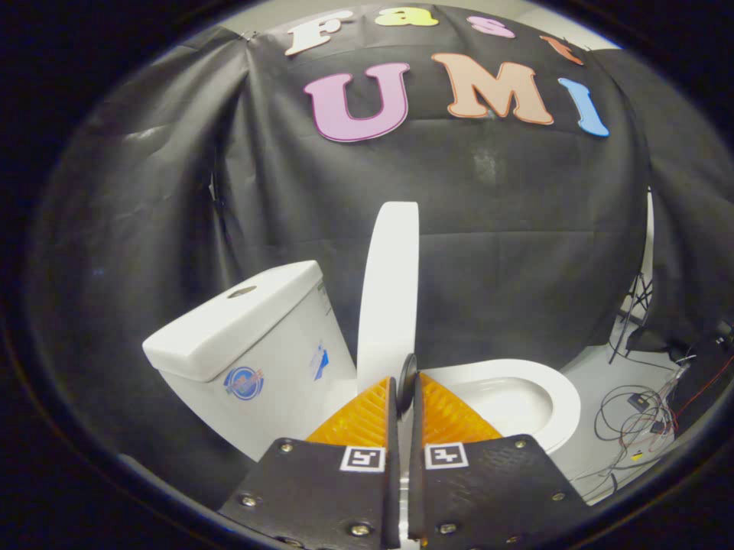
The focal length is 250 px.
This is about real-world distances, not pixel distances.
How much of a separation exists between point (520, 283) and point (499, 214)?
25.0cm

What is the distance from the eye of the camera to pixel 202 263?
51.7cm

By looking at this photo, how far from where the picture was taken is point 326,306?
467 millimetres

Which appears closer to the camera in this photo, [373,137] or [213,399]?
[213,399]

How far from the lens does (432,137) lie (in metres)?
0.582

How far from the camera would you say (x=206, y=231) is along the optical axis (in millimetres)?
533

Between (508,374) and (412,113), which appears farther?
(412,113)

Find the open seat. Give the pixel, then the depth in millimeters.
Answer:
(558, 397), 310 millimeters

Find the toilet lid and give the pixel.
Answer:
[388, 290]

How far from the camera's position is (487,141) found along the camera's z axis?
55.4 centimetres

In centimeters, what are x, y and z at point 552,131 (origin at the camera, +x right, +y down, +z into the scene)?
(54.2, -53.0, 48.7)

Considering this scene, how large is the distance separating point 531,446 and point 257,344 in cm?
25.9

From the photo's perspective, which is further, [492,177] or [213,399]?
[492,177]

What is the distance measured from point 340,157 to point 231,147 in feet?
1.119

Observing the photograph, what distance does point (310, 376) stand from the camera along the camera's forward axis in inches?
13.01

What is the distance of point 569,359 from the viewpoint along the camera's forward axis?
2.313ft

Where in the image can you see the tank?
(245, 344)

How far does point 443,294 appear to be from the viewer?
27.55 inches

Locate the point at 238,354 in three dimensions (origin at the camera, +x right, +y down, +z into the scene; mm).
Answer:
(-129, 86, 213)

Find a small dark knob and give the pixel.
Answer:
[407,380]

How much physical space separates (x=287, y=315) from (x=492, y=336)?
26.17 inches
